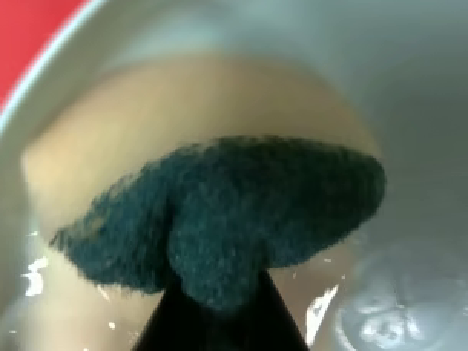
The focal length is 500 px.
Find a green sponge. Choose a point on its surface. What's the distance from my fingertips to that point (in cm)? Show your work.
Where the fingertips would meet: at (219, 292), depth ≈ 9.5 cm
Green sponge: at (232, 207), depth ≈ 8.3 cm
Forward = object depth − fingertip depth = 8.3 − 9.5 = -1.2 cm
Right of the fingertips ≈ 0.2 cm
Down from the fingertips ≈ -1.9 cm
Straight-line distance = √(forward² + right² + down²) = √((-1.2)² + 0.2² + (-1.9)²) = 2.3 cm
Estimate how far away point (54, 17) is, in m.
0.088
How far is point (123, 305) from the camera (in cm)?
9.9
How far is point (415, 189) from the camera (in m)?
0.104
